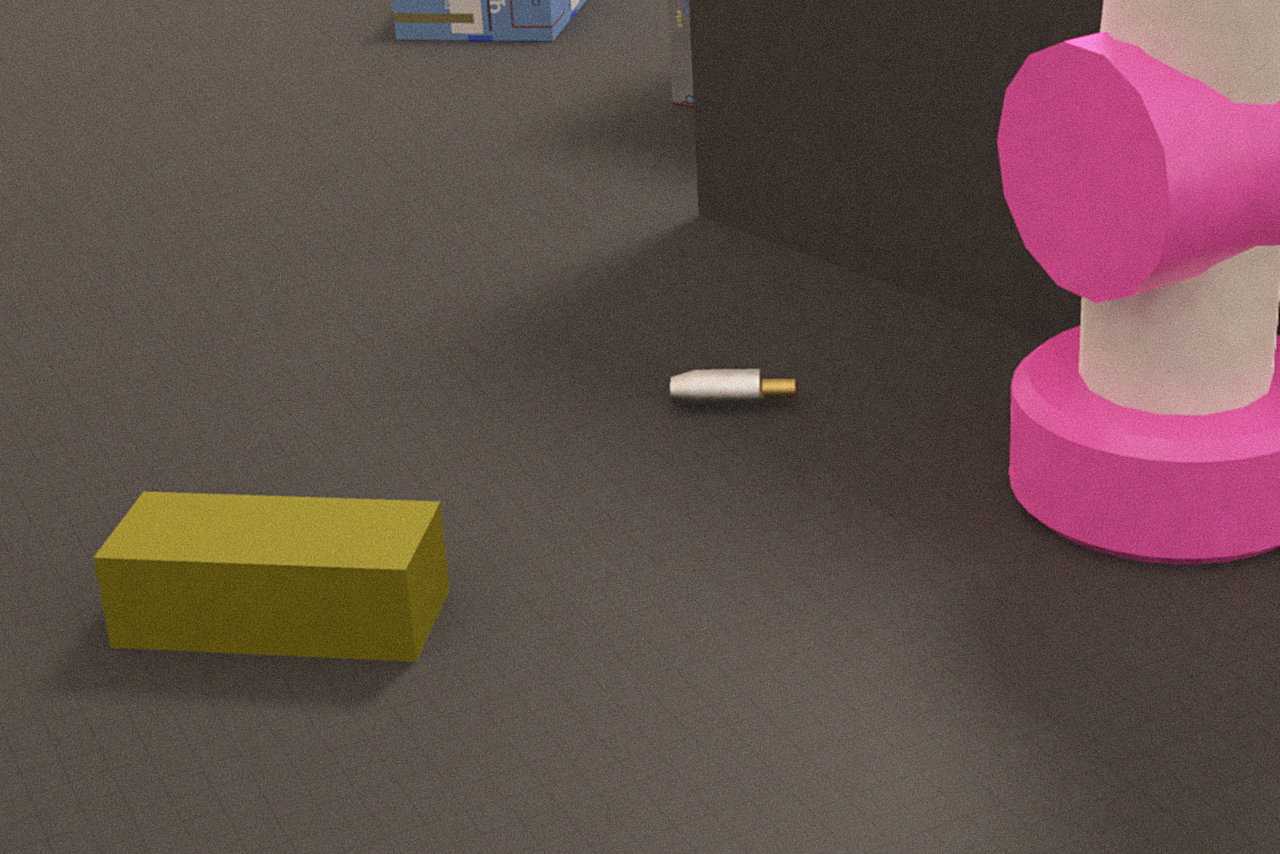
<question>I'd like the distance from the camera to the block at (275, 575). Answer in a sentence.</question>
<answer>From the lens, the block at (275, 575) is about 52.4 centimeters away.</answer>
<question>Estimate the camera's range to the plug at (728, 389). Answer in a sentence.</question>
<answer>From the lens, the plug at (728, 389) is about 63.4 centimeters away.</answer>
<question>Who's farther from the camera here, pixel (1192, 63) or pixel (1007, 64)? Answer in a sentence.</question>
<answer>Of pixel (1192, 63) and pixel (1007, 64), the one sitting further away is pixel (1007, 64).</answer>
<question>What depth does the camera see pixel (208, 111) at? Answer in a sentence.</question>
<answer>From where the picture was taken, pixel (208, 111) is about 91.7 centimeters away.</answer>
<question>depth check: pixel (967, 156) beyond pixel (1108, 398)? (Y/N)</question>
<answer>Y</answer>
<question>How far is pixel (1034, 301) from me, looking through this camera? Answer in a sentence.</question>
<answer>The distance from the camera to pixel (1034, 301) is 66.9 centimeters.</answer>
